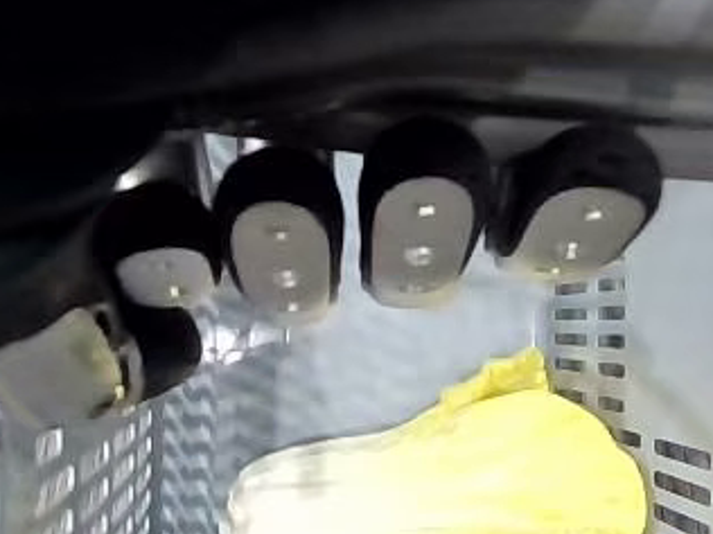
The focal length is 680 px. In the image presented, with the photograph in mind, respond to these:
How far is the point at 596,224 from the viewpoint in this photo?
0.300 ft

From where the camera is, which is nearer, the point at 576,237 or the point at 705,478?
the point at 576,237

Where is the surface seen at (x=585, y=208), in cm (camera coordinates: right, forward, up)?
(2.8, 8.9, 0.7)

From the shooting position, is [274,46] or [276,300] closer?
[274,46]

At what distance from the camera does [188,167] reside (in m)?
0.100

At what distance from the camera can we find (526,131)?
0.296 ft

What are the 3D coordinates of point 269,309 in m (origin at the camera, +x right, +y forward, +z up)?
(-0.013, 0.103, -0.007)

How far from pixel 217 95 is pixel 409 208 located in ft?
0.087

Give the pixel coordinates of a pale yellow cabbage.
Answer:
(468, 508)

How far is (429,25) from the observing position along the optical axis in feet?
0.242

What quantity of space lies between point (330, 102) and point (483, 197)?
0.072ft

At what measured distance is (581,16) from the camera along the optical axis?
0.074 metres

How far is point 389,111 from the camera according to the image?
0.087 metres

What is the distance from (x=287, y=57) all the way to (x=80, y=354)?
0.047 metres

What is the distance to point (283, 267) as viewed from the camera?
9.5 centimetres

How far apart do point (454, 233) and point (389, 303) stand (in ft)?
0.063

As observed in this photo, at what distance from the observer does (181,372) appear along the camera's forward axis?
0.109m
